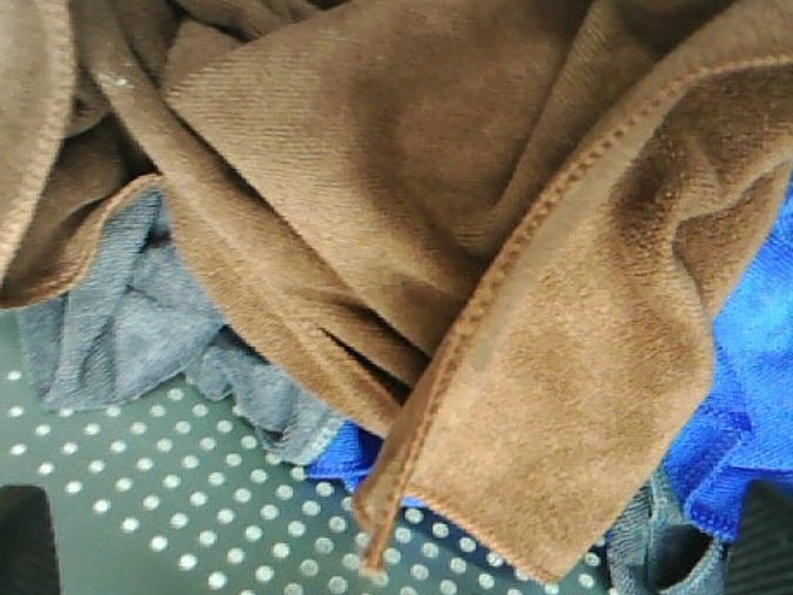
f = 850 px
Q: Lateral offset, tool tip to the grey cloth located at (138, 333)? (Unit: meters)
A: Taken left-right from the claw, the grey cloth located at (138, 333) is located 0.080 m to the left.
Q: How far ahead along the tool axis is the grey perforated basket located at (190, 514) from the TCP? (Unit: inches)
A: Along the gripper's pointing direction, the grey perforated basket located at (190, 514) lies ahead of the fingertips by 4.8 in.
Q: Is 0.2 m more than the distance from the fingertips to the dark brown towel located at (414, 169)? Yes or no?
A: yes
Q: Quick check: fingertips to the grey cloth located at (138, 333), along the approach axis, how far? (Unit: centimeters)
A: Moving straight along its axis, the tool tip reaches the level of the grey cloth located at (138, 333) after 15.5 cm.
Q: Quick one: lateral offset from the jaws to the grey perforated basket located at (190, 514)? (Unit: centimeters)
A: The lateral shift required before the jaws line up with the grey perforated basket located at (190, 514) is 6.0 cm to the left.
